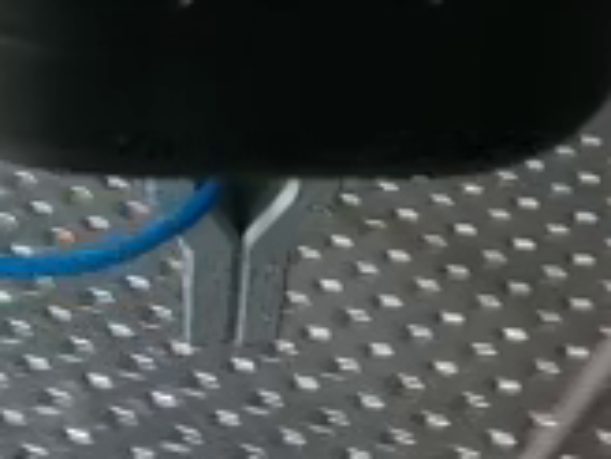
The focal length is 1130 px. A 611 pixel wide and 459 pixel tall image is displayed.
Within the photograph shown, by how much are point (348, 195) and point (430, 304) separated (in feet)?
0.17

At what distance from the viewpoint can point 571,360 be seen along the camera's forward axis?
0.38 metres

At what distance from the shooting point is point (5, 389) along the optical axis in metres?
0.33

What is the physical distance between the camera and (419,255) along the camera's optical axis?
39.1 cm

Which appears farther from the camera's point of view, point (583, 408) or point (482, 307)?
point (482, 307)

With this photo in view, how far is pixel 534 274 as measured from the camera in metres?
0.40

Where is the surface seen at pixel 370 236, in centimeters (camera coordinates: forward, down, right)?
(39.4, 0.3, 2.2)

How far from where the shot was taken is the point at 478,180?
420 mm

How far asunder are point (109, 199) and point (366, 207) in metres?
0.09

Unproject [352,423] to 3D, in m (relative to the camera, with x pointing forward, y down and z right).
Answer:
(0.343, 0.058, 0.014)

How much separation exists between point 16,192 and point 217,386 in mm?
100

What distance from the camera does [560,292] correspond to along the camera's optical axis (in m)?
0.39

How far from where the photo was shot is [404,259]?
1.284ft

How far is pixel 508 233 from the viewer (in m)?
0.41

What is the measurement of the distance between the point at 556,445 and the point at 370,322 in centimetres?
7.2

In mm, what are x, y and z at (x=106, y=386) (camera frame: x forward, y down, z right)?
(337, 47, -60)

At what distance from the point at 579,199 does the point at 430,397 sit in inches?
4.32

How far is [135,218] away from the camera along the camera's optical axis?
379mm

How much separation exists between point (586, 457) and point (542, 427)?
0.01 metres
